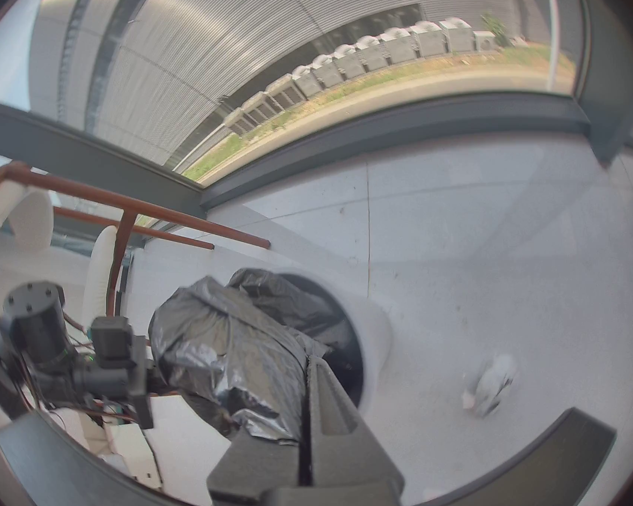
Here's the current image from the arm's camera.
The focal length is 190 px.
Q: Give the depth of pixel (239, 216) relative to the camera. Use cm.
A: Around 71.3 cm.
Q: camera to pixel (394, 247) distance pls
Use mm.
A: Roughly 403 mm from the viewpoint.
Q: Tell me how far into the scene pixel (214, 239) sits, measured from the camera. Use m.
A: Approximately 0.781 m.
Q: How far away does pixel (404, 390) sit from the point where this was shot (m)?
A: 0.316 m.
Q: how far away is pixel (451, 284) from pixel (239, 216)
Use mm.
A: About 706 mm, straight-line.
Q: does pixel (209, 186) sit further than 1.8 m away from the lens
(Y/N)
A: N
